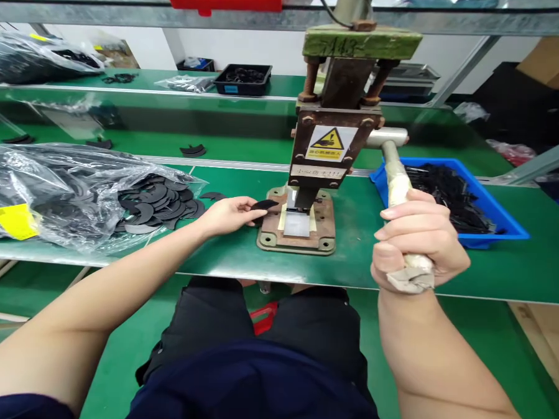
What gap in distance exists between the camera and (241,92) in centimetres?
101.7

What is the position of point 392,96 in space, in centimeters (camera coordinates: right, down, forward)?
(53.5, -71.3, 98.3)

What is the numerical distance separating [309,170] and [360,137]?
8.1 centimetres

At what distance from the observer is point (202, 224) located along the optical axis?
330mm

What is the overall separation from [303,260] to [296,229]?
0.091m

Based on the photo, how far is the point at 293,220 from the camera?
1.362 feet

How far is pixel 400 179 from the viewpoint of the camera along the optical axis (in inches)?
9.28

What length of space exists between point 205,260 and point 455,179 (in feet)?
2.230

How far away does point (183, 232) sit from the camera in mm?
313

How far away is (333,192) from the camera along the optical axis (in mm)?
567

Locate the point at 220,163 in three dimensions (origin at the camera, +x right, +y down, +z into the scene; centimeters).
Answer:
(-17.3, -17.8, 57.0)

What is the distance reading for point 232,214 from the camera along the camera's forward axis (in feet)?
1.177

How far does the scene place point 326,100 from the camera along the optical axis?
0.191m

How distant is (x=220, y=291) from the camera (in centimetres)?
54.1

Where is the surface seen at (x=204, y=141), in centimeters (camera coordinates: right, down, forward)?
(-110.8, -133.2, 288.6)

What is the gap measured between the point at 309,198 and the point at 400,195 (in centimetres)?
14.8
